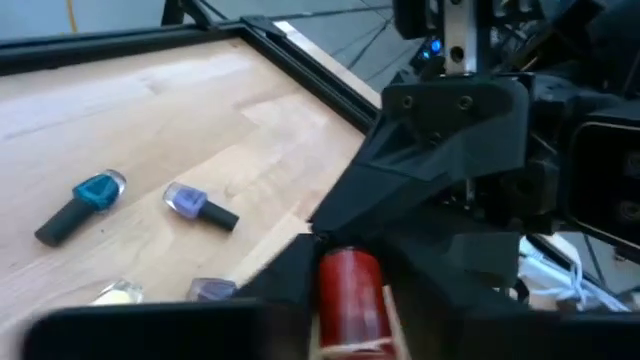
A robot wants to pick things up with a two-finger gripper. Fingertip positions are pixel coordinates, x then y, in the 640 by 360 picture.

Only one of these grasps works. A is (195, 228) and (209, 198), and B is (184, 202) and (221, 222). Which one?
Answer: A

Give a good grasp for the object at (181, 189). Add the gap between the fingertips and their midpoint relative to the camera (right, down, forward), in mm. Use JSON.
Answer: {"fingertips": [[192, 232], [209, 194]], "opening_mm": 43, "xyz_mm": [-102, 24, 274]}

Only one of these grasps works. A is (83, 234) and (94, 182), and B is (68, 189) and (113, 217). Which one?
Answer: B

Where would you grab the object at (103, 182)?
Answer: [[55, 192], [120, 220]]

